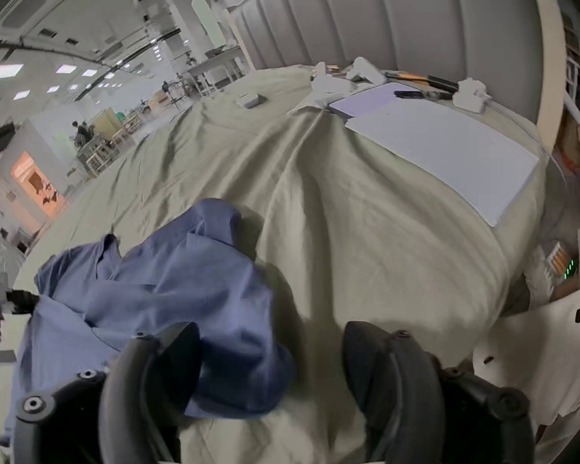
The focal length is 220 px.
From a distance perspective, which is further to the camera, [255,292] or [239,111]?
[239,111]

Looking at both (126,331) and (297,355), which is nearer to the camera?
(297,355)

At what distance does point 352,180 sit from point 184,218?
177 millimetres

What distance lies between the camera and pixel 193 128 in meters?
0.47

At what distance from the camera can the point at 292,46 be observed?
54.3 centimetres

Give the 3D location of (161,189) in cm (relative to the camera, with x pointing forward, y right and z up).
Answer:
(29.8, -20.3, 6.9)

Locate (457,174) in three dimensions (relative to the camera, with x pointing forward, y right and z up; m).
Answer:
(0.149, 0.147, 0.049)

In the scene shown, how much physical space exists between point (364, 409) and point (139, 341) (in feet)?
0.41

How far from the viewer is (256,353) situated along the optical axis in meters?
0.12

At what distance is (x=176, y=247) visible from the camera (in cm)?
21.9

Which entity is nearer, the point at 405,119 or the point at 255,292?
the point at 255,292

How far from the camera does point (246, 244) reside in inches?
7.07

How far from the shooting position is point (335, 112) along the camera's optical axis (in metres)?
0.28

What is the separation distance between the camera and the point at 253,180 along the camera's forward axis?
22.7cm

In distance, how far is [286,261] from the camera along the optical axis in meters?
0.15

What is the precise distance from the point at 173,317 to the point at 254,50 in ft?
3.37

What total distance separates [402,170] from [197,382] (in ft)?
0.77

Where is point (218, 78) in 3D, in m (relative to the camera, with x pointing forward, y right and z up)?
(4.209, -1.671, 3.771)

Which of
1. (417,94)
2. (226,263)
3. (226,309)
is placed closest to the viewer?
(226,309)

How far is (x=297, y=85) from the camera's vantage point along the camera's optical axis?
443 mm

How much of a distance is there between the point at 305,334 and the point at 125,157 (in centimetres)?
89.0

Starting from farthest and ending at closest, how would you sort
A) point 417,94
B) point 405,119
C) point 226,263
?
point 417,94 > point 405,119 > point 226,263

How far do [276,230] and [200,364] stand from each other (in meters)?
0.11
